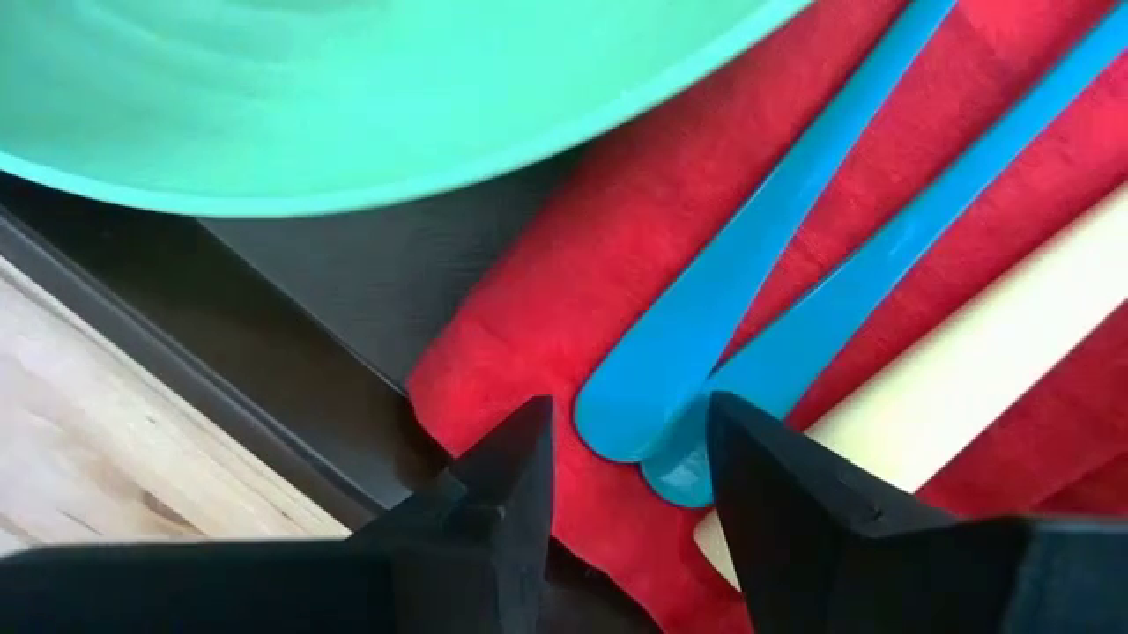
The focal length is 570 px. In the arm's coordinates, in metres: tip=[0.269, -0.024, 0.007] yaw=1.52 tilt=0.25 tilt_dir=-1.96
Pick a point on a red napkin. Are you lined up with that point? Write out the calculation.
Red napkin: at (663, 178)
Going straight down, the gripper lands at: (632, 404)
Gap right in the picture ≈ 0.004 m
Gap up in the picture ≈ 0.043 m
Picture right, in the arm's axes = (cos(yaw), sin(yaw)) = (cos(1.52), sin(1.52)) = (0.051, 0.999)
Picture up, in the arm's axes = (-sin(yaw), cos(yaw)) = (-0.999, 0.051)
Move = gap right · picture right + gap up · picture up = 0.004 · (0.051, 0.999) + 0.043 · (-0.999, 0.051) = (-0.043, 0.006) m
Target = tip + move = (0.269, -0.024) + (-0.043, 0.006) = (0.226, -0.018) m
Length of the move = √((-0.043)² + 0.006²) = 0.043 m
Lined up (within 0.02 m)? 0.043 ≥ 0.02, so no
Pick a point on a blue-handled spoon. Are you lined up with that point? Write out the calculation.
Blue-handled spoon: at (769, 372)
Going straight down, the gripper lands at: (632, 404)
Gap right in the picture ≈ 0.026 m
Gap up in the picture ≈ 0.007 m
Picture right, in the arm's axes = (cos(yaw), sin(yaw)) = (cos(1.52), sin(1.52)) = (0.051, 0.999)
Picture up, in the arm's axes = (-sin(yaw), cos(yaw)) = (-0.999, 0.051)
Move = gap right · picture right + gap up · picture up = 0.026 · (0.051, 0.999) + 0.007 · (-0.999, 0.051) = (-0.006, 0.026) m
Target = tip + move = (0.269, -0.024) + (-0.006, 0.026) = (0.263, 0.002) m
Length of the move = √((-0.006)² + 0.026²) = 0.027 m
Lined up (within 0.02 m)? 0.027 ≥ 0.02, so no
